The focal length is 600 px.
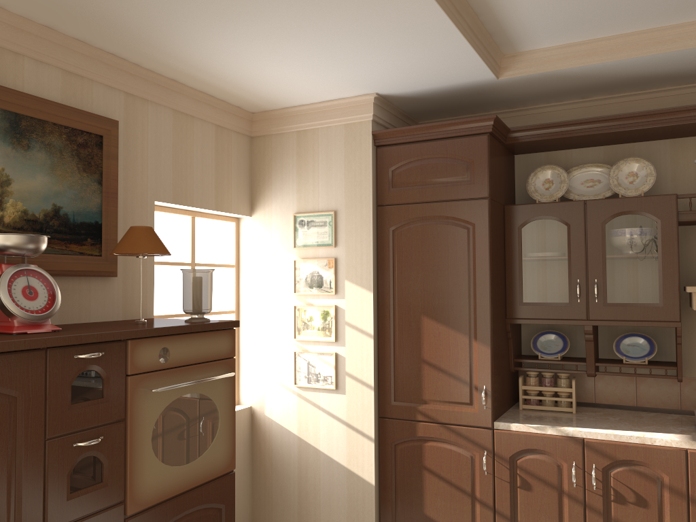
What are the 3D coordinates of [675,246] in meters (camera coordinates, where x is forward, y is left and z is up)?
(2.82, -1.53, 0.07)

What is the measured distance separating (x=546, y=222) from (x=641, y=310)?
621mm

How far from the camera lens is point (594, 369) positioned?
303cm

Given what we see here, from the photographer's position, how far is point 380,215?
126 inches

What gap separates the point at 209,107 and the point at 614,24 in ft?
6.52

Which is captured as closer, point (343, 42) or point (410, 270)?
point (343, 42)

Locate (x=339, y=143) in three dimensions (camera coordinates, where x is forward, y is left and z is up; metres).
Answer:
(3.29, 0.05, 0.64)

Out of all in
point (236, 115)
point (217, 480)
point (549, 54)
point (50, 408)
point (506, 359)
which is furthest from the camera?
point (236, 115)

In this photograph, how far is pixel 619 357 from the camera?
3193 mm

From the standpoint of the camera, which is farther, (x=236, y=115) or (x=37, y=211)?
(x=236, y=115)

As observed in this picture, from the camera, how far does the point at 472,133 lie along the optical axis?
2977mm

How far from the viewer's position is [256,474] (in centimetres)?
346

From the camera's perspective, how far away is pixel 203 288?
250 centimetres

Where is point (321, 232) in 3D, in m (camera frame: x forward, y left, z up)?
(3.32, 0.15, 0.16)

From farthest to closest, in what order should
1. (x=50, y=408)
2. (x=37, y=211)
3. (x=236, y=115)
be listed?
(x=236, y=115), (x=37, y=211), (x=50, y=408)

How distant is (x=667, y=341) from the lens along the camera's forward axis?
3092mm

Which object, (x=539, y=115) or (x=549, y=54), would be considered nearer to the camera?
(x=549, y=54)

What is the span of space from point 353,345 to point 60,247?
1514mm

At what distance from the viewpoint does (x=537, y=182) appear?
10.6 ft

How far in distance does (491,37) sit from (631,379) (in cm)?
189

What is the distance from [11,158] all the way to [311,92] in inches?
58.2

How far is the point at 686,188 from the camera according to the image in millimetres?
3077

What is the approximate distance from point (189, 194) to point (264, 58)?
2.68ft
